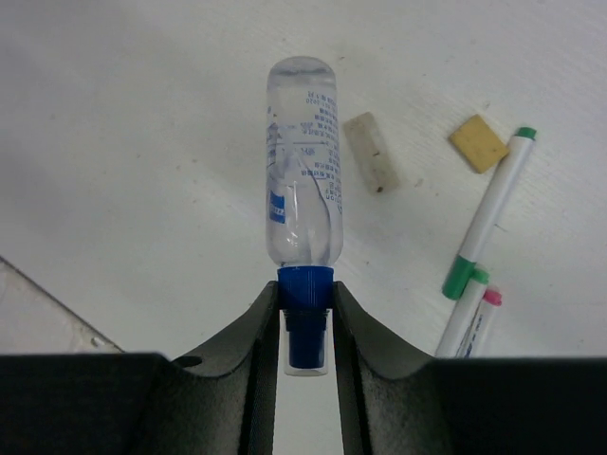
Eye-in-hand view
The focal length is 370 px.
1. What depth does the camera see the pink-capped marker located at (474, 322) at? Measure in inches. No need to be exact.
10 in.
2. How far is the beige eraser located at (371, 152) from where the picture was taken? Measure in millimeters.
251 mm.
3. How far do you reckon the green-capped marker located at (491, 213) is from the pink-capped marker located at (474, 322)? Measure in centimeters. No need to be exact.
8 cm.
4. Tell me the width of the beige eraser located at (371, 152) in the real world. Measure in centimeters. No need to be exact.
2 cm.
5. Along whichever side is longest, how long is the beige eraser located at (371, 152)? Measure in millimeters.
53 mm.
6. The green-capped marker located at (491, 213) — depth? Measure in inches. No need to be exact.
10 in.
